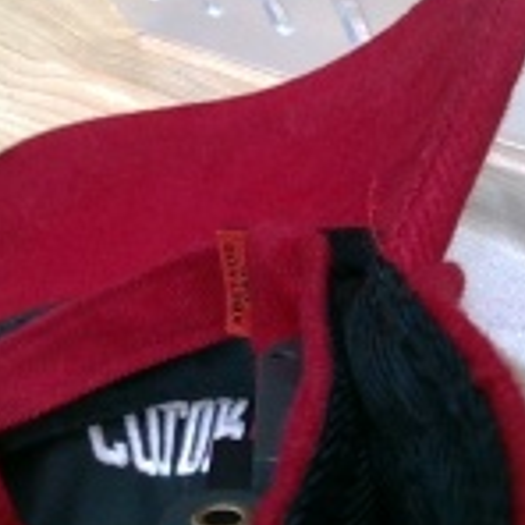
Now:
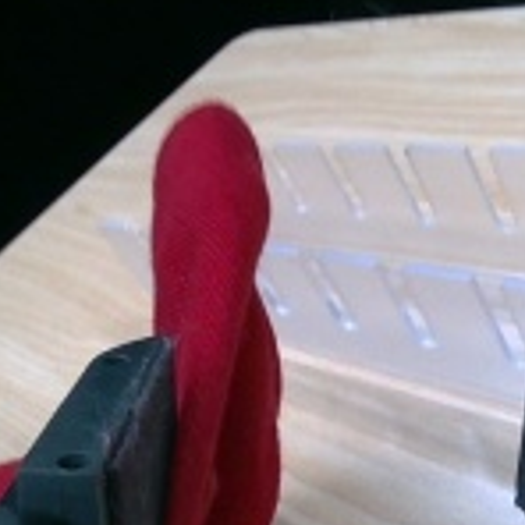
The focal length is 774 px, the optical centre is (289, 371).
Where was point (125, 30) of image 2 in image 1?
out of view
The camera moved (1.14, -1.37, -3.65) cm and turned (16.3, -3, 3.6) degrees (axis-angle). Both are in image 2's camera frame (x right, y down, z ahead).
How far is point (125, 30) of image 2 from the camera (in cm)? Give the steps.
Match in image 1: out of view, so can't triangulate
Depth ≈ 100.4 cm
